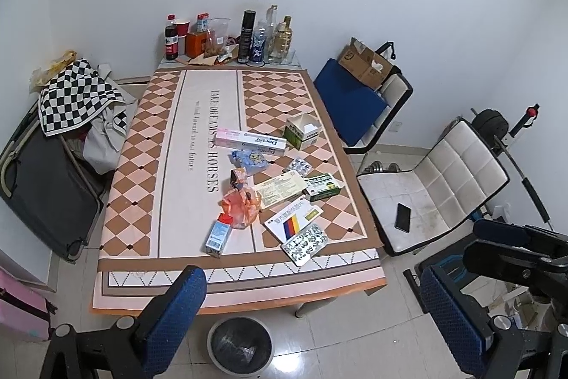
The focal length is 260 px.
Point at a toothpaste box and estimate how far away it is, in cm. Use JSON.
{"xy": [251, 140], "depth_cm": 74.2}
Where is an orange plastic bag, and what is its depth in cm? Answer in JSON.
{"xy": [240, 206], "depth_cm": 58.6}
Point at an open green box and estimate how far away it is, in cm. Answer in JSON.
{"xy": [302, 131], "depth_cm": 76.3}
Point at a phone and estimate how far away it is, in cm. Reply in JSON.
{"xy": [403, 217], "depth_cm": 119.8}
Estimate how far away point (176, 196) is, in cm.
59.1
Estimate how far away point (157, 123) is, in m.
0.72
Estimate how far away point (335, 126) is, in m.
1.43
